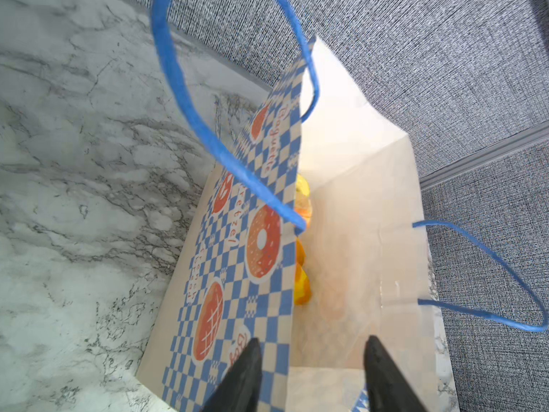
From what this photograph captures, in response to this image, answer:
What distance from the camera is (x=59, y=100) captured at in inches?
13.38

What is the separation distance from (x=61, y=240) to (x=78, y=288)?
0.053 metres

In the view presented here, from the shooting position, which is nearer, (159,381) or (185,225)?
(159,381)

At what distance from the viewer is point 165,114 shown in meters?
0.404

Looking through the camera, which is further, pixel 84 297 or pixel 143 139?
pixel 143 139

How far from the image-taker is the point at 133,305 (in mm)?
316

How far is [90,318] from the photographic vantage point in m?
0.294

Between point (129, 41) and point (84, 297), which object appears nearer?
point (84, 297)

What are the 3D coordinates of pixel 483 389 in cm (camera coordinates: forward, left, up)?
(61.3, -60.7, -50.3)

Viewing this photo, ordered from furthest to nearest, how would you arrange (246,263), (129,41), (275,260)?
1. (129,41)
2. (246,263)
3. (275,260)

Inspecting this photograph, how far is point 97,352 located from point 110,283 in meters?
0.067

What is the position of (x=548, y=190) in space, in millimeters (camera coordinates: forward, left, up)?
(576, -774, 41)

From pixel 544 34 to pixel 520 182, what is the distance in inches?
15.50

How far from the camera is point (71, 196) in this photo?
1.041ft

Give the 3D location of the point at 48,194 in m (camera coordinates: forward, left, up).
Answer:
(0.308, 0.247, 0.012)

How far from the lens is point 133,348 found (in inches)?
11.98

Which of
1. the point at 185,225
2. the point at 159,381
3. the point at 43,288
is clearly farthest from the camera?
the point at 185,225

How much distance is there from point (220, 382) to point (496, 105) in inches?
33.88

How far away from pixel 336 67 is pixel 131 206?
29.8 cm

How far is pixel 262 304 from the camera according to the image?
0.135m

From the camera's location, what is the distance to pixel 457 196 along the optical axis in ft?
2.556

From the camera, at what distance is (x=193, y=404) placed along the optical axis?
66 millimetres

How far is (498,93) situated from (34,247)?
92.5cm
